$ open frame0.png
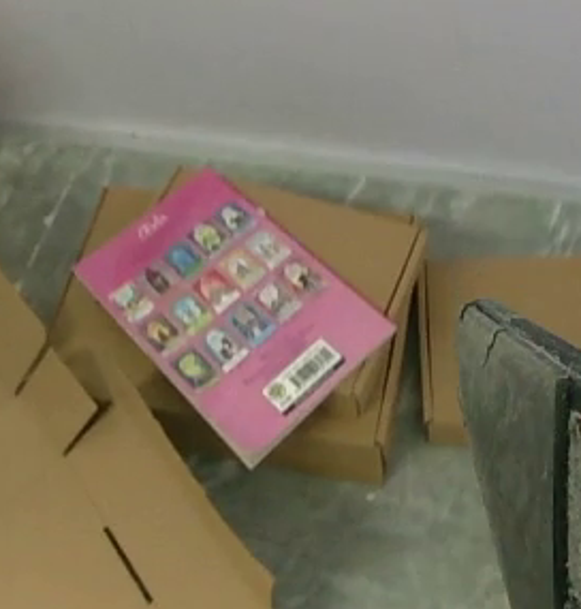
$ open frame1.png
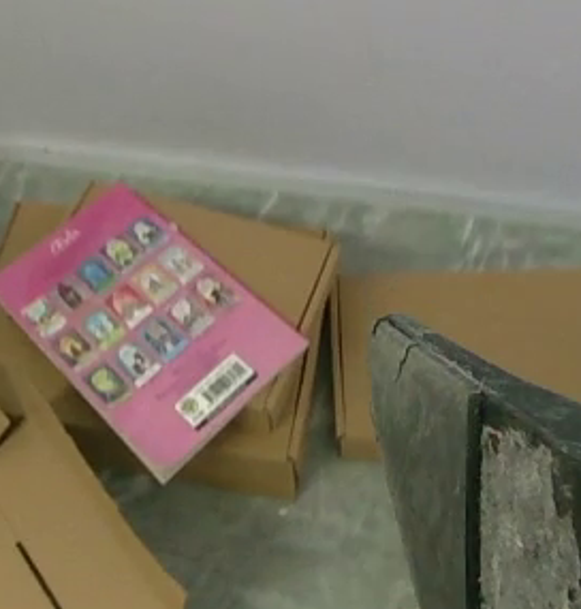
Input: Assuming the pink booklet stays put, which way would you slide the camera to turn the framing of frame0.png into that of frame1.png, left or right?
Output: right
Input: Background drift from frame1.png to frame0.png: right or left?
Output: right
